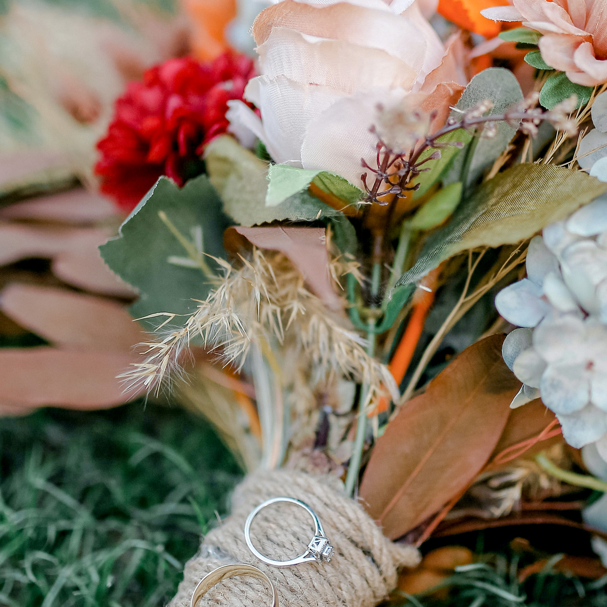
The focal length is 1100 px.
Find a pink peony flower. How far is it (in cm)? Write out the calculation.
Pixel: (342, 69)
Endpoints: (238, 134), (437, 3)
Span in pixels = √((437 − 238)² + (134 − 3)²) = 238 px
Actual span ≈ 6.6 cm
Depth = focal length × actual span ÷ span in pixels = 1100 × 6.6 ÷ 238 = 30.5 cm
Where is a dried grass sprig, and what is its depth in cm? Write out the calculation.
Pixel: (263, 322)
Endpoints: (150, 346), (361, 337)
Span in pixels = √((361 − 150)² + (346 − 337)²) = 211 px
Actual span ≈ 6.5 cm
Depth = focal length × actual span ÷ span in pixels = 1100 × 6.5 ÷ 211 = 33.9 cm
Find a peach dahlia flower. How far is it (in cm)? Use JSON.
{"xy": [602, 15], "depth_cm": 30.8}
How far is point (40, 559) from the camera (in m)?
0.406
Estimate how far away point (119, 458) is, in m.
0.453
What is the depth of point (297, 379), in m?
0.365
